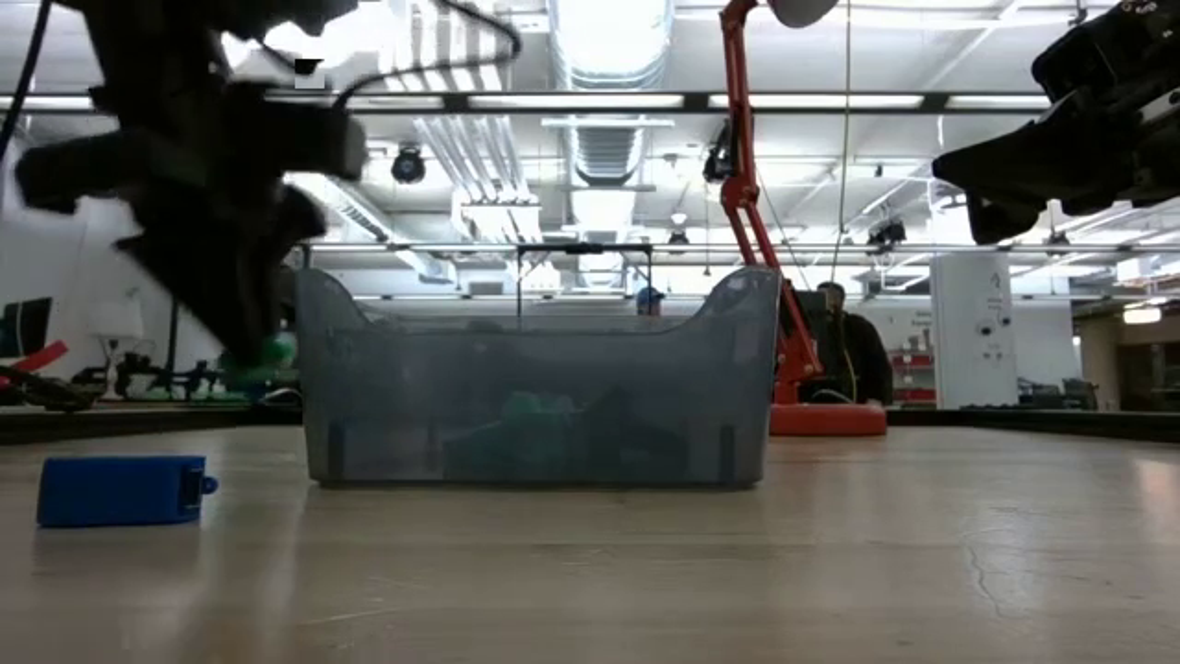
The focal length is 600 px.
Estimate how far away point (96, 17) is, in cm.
28.6
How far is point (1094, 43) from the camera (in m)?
0.355
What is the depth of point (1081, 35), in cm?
36.0
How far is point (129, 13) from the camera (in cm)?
28.5
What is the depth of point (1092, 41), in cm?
35.5
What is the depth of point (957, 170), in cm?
35.9
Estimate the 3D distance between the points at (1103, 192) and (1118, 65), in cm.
7.2
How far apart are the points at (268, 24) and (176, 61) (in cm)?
4.7
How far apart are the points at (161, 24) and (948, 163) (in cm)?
43.0
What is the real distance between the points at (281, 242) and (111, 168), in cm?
11.4
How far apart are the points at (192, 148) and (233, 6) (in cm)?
8.8
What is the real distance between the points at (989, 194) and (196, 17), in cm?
45.6
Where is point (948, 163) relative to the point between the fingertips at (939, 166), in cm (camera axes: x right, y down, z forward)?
0.2, -0.1, -0.6
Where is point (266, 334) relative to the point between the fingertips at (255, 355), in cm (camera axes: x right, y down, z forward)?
0.1, -1.1, 0.8
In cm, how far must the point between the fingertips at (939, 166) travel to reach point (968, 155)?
1.6
